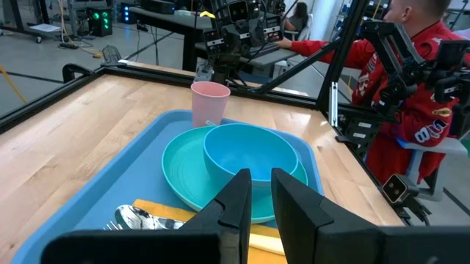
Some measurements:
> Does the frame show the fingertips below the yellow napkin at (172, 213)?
no
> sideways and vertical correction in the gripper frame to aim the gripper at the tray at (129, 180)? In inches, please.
left: 7.4, then down: 5.8
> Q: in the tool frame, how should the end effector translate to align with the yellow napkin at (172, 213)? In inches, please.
left: 4.1, then down: 6.6
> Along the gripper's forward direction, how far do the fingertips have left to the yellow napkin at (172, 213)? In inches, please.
7.2
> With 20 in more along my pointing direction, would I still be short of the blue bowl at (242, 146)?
no
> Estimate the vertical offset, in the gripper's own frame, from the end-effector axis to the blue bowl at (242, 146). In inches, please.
down: 4.6
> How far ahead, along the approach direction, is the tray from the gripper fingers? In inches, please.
9.6
